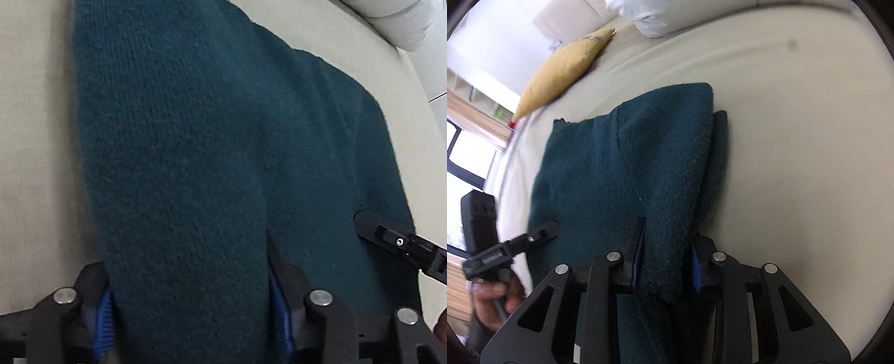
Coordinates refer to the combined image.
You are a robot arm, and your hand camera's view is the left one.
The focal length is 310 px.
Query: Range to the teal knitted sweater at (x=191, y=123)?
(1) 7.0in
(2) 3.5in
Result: 2
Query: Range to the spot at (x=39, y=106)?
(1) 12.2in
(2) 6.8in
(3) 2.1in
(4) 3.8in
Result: 4
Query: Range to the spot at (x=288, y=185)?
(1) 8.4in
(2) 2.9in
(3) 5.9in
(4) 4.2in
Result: 3
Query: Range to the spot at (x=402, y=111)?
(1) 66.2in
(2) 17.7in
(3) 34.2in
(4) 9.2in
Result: 2
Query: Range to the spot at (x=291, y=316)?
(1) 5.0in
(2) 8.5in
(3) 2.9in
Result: 3
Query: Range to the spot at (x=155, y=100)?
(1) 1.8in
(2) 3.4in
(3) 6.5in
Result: 2
